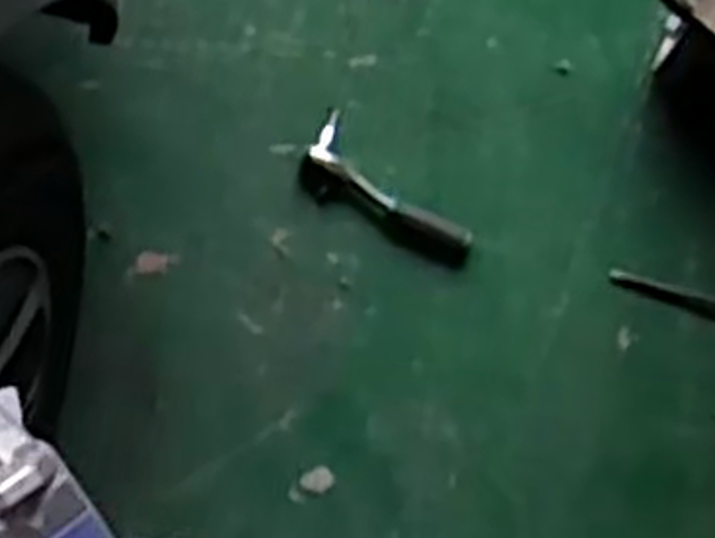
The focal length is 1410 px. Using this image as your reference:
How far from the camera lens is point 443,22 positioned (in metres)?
1.09

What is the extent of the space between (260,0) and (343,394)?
31.2 cm

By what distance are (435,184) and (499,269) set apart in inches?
3.32

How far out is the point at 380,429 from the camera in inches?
43.76

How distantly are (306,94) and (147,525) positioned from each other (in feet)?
1.19

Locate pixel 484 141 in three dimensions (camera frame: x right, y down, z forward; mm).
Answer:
(99, -99, 1098)

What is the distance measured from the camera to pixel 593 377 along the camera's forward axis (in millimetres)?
1117

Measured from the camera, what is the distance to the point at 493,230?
1.11 meters

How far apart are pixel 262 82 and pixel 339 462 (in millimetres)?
303

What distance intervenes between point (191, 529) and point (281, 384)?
0.14 meters

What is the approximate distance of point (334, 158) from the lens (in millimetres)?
1085

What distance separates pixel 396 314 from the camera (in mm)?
1104

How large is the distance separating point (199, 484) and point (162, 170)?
249mm

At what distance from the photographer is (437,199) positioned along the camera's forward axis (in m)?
1.11

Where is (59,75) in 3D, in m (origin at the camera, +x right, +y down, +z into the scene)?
(-0.231, -0.150, 1.096)

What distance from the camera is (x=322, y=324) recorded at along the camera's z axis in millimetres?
1101

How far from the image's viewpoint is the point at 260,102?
3.583 ft

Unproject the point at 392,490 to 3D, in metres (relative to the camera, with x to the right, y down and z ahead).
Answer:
(0.028, 0.175, 1.113)
